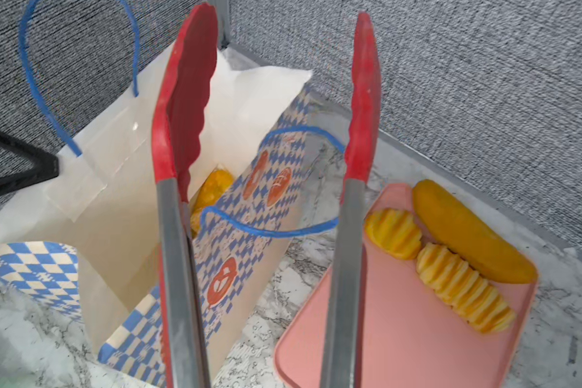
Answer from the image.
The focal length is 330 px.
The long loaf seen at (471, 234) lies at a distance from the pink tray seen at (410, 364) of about 20cm.
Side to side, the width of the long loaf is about 6cm.
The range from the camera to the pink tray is 46cm.
